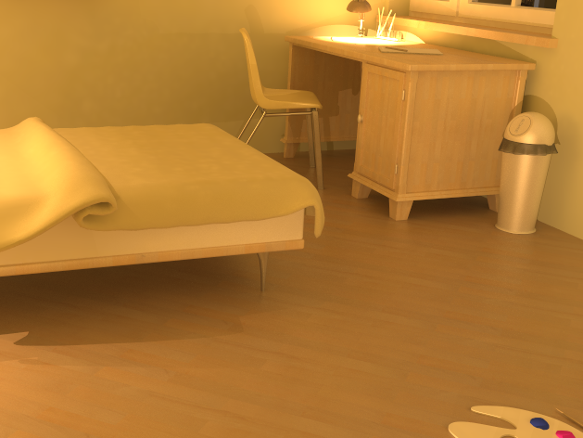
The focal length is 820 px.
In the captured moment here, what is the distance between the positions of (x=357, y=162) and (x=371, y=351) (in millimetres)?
1793

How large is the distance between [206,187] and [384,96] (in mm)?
1503

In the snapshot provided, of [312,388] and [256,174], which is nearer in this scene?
[312,388]

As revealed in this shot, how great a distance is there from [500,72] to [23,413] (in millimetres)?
2746

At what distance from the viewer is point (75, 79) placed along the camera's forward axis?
4.56 metres

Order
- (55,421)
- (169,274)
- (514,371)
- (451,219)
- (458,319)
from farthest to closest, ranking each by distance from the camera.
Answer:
1. (451,219)
2. (169,274)
3. (458,319)
4. (514,371)
5. (55,421)

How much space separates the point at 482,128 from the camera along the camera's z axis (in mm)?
3963

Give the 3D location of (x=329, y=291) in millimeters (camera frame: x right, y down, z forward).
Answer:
(137, 265, 2987)

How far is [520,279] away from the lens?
10.6ft

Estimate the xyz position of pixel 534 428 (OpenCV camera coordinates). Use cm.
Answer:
(63, 54, 214)

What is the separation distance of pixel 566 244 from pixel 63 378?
2354 millimetres

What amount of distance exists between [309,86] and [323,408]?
10.1ft

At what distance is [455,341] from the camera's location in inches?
104

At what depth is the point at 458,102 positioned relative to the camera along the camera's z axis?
3868mm

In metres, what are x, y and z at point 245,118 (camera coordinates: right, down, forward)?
(-0.28, -0.61, 5.03)

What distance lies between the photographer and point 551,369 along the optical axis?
2488mm

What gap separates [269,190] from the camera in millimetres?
2753

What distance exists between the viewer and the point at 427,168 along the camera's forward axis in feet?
12.8

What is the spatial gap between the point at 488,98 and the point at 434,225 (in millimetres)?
646

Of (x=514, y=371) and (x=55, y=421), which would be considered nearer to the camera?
(x=55, y=421)

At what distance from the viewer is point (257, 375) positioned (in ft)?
7.68

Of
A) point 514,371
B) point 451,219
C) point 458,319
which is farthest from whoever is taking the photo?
point 451,219

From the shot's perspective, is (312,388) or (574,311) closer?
(312,388)
